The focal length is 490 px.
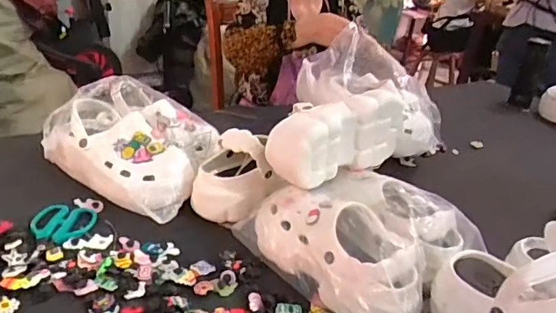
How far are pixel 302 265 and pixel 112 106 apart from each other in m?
0.454

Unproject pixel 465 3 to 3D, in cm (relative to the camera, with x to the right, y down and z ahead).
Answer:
(102.8, -84.1, 266.0)

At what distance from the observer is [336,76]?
1.036 m

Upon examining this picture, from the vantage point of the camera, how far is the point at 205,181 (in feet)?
2.420

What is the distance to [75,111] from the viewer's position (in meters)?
0.784

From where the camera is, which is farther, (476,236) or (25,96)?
(25,96)

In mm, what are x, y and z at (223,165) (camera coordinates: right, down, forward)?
(-88, 15, 790)

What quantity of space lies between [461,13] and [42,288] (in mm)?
2657

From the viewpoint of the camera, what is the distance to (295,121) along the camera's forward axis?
650 millimetres

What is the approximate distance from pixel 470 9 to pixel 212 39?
1681 millimetres

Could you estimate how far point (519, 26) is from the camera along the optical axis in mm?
1997

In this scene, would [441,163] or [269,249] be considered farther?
[441,163]

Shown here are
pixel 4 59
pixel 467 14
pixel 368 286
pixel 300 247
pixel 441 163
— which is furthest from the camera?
pixel 467 14

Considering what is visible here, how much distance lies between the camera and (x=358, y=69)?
42.55 inches

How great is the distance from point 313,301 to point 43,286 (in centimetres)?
32.5

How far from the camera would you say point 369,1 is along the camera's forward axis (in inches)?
71.26

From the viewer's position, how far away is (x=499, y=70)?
2124 millimetres

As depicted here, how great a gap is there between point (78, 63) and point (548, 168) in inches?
96.54

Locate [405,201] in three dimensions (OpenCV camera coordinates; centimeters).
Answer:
(16.2, 5.8, 62.1)

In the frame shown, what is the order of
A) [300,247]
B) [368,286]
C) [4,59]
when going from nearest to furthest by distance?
[368,286]
[300,247]
[4,59]

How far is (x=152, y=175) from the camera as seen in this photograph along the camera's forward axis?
2.399ft

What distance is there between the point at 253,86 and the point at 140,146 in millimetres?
757

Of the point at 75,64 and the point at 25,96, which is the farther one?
the point at 75,64
